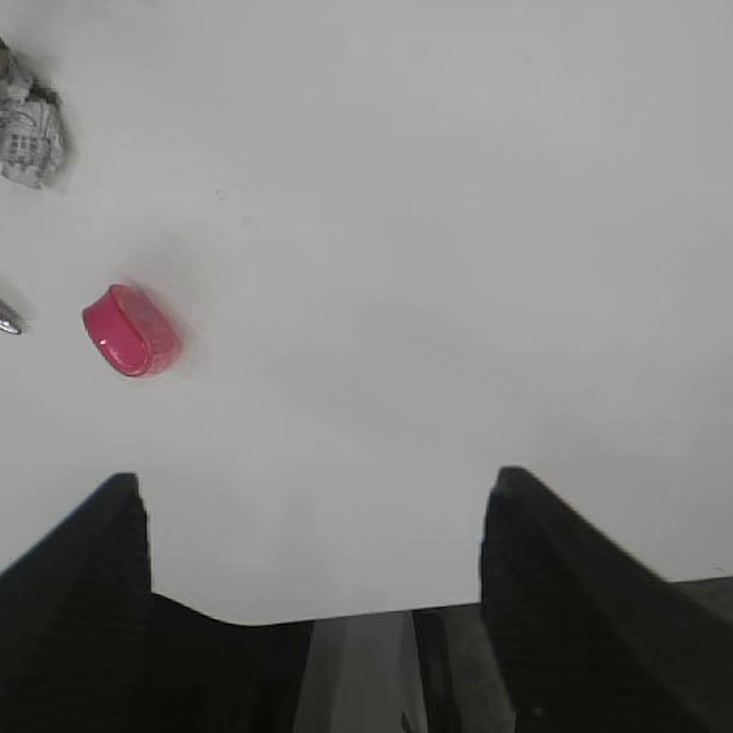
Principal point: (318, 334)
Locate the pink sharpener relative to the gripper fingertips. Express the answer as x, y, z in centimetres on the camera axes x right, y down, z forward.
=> [-7.4, -2.8, 17.7]
